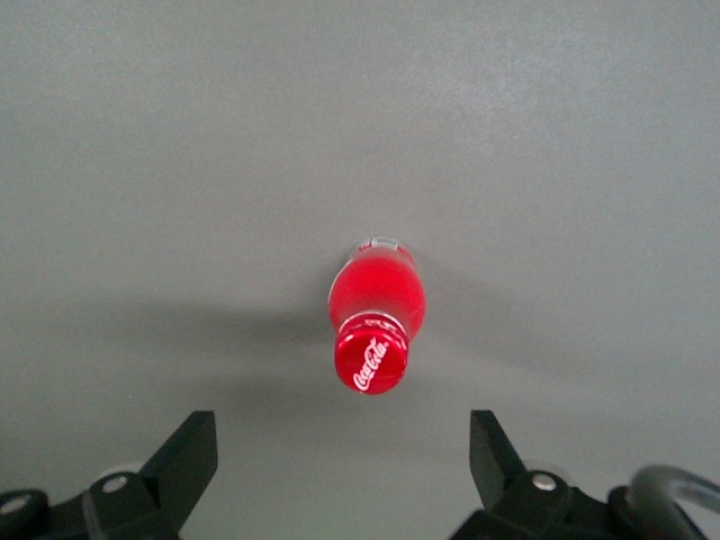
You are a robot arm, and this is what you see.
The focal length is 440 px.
1. Tell me the distance from the viewpoint to point (657, 369). (Unit: millimetres) Roughly is fine.
338
2. Estimate the true distance between point (657, 369) and point (503, 252). (Unit: millimetres) Roughly is fine.
157
3. Find the distance between point (577, 271) and the camera. (Unit: millimetres) Roughly is fine.
326
4. Along the viewing direction, how far away is point (350, 197), in millimetres? Roughly is fine.
320
5. What depth does the camera see point (600, 136) at, in millimetres? Roughly is fine.
308
6. Estimate the distance from the camera to point (392, 185). (Unit: millimetres) Roughly is fine.
317
7. I want to know how far point (600, 136) is from point (350, 197). (Unit: millimetres) Roughly is fine.
184
8. How far apart, point to point, are point (392, 185) and point (577, 270), in millimetres? Roughly is fine.
154
